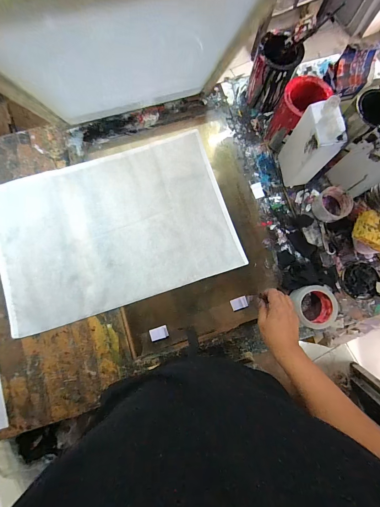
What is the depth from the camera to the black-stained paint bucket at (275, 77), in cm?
68.0
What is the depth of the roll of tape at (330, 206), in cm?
66.2
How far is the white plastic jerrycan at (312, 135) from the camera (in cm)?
59.7
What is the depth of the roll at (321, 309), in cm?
62.2
